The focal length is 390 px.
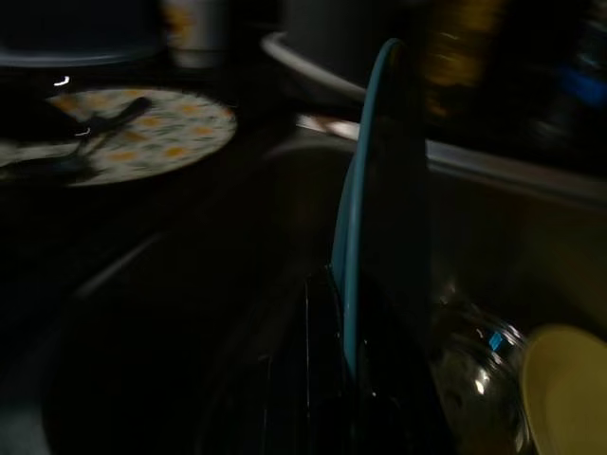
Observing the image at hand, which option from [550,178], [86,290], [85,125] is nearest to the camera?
[86,290]

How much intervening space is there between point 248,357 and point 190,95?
0.879 feet

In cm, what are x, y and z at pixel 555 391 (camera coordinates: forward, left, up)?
(32.7, -22.4, -15.3)

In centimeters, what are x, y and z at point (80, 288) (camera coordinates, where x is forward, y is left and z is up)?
(20.8, 12.1, -3.9)

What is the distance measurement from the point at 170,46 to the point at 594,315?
0.575m

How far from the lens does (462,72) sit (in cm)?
39.2

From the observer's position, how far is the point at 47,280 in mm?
198

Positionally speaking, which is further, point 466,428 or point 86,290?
point 466,428

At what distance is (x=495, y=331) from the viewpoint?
15.07 inches

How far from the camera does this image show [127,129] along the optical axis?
1.004 ft

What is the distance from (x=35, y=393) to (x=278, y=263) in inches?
11.23

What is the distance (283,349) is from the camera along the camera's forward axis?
71mm

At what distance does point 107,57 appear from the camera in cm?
44.2

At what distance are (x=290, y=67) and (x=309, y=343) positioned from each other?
36.8 centimetres

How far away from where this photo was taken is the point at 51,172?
23.9 cm

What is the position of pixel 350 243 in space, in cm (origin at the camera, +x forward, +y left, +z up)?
(8.1, -1.1, -0.5)

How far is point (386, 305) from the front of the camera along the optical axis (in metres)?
0.081

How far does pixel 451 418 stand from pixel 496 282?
14.9 centimetres

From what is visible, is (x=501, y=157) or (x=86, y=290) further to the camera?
(x=501, y=157)

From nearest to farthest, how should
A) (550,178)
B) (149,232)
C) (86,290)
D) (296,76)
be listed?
(86,290)
(149,232)
(550,178)
(296,76)

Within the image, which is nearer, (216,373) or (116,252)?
(116,252)

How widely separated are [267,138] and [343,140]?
0.274ft

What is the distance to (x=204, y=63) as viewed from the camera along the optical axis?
48.1cm
